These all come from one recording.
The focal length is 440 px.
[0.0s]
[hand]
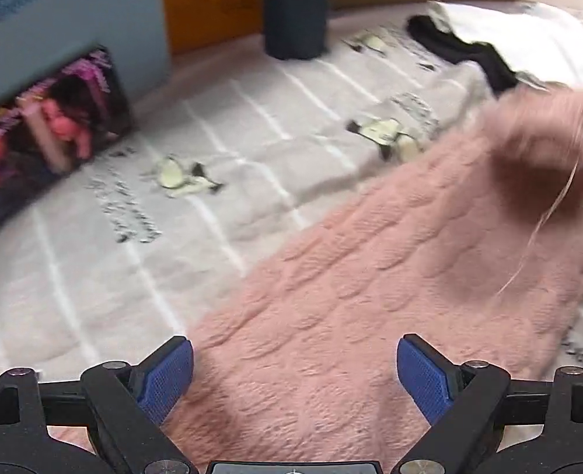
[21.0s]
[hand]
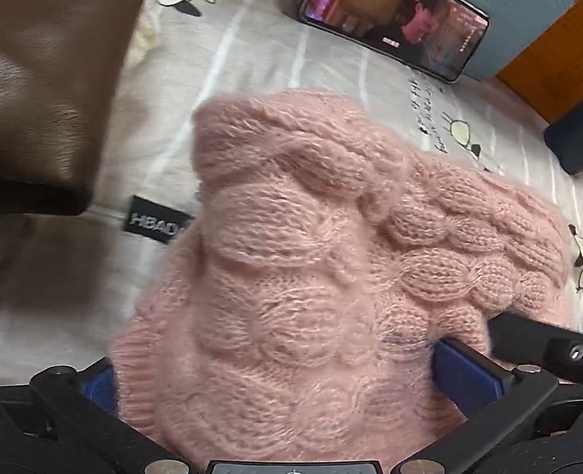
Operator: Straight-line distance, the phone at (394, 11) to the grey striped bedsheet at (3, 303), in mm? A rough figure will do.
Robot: 322 mm
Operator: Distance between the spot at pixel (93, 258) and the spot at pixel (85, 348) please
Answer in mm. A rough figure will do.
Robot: 33 mm
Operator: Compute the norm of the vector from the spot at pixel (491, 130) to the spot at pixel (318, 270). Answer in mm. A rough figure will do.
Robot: 319 mm
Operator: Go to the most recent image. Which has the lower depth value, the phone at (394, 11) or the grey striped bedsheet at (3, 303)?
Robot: the grey striped bedsheet
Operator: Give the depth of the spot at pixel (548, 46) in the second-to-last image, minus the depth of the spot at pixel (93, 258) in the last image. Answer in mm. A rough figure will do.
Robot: 235 mm
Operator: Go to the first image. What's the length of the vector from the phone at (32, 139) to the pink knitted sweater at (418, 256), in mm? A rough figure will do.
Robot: 260 mm
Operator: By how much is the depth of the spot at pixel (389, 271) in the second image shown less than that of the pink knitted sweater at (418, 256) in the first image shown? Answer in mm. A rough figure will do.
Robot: 87 mm
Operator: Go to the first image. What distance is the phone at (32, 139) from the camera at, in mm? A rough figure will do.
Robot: 260 mm
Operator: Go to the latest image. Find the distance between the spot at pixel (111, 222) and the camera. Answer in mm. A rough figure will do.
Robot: 158 mm
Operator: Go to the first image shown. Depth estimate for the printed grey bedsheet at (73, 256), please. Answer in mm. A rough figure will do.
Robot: 235 mm
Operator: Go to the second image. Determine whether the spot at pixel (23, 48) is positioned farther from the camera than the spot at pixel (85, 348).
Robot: no
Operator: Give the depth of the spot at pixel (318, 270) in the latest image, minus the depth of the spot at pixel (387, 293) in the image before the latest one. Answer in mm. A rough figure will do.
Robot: -94 mm
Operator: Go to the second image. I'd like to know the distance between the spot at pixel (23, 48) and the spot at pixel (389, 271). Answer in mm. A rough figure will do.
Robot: 128 mm
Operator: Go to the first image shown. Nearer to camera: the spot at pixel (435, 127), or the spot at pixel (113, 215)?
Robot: the spot at pixel (113, 215)
